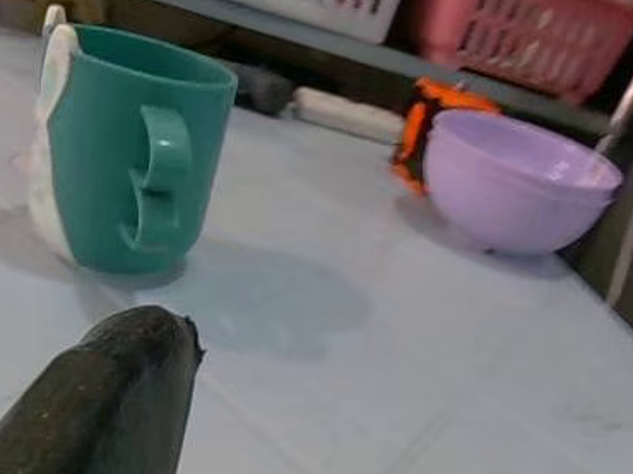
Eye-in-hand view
### To place the mug at the bowl seen at column 519, row 182, which direction across the image would it travel, left or right?
right

### would the mug travel farther from the camera or closer to it on its way to the bowl seen at column 519, row 182?
farther

### Is the width of the mug under 5 centimeters? Return a boolean.
false

